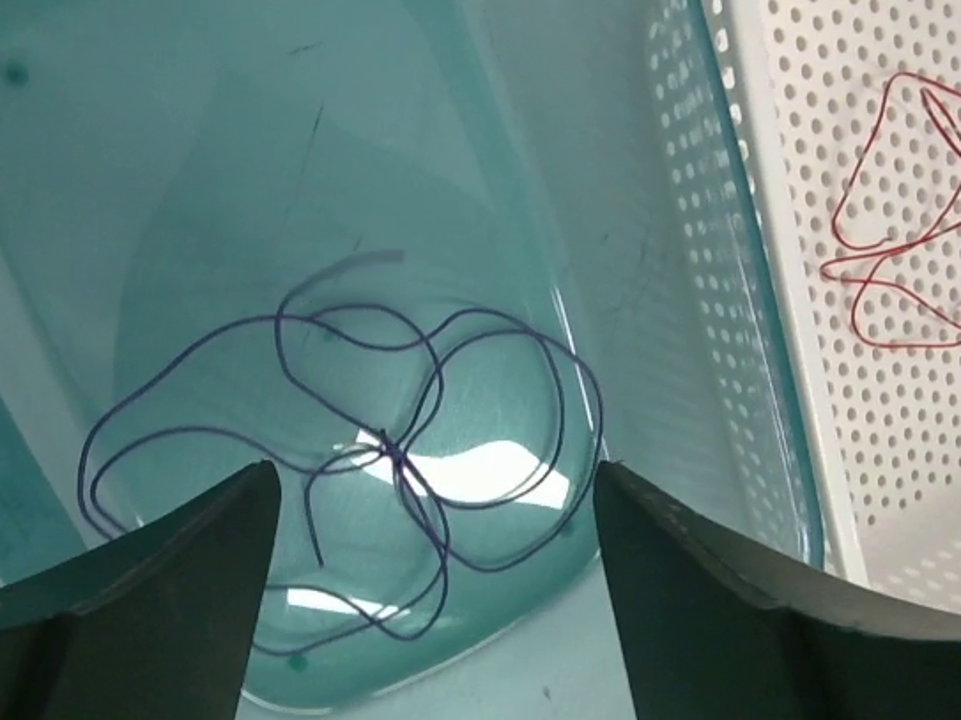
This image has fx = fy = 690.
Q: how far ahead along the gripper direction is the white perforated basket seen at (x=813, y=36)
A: 0.233 metres
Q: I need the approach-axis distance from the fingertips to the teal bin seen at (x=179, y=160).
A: 0.144 metres
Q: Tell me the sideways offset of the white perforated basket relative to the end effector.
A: 0.177 metres to the right
